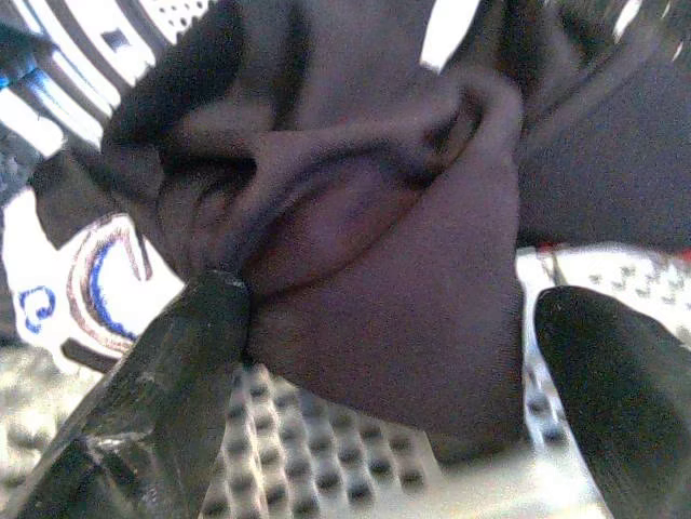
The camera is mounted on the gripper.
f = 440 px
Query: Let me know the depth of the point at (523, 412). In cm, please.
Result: It's about 9.3 centimetres away.
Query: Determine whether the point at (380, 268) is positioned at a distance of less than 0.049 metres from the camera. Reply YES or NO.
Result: NO
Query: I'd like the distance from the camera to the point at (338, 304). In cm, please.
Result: Looks like 9.6 centimetres.
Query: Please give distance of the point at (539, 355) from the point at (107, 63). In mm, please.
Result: Best guess: 487 millimetres.
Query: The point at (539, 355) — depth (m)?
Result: The point at (539, 355) sits about 0.091 metres away.
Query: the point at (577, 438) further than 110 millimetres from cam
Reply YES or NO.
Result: NO
